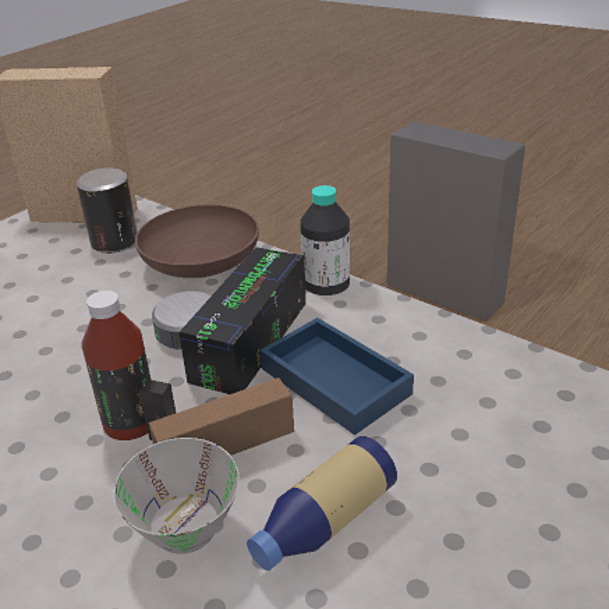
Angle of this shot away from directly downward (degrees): 56
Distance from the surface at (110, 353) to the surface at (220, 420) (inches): 4.9
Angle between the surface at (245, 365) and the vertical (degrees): 0
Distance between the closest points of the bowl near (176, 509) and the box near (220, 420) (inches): 0.4
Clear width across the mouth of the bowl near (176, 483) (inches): 4.2
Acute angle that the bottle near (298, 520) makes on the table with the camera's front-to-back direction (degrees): 47
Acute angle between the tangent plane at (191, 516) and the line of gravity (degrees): 90
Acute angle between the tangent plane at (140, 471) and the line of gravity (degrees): 22
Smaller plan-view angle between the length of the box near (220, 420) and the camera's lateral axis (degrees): 27
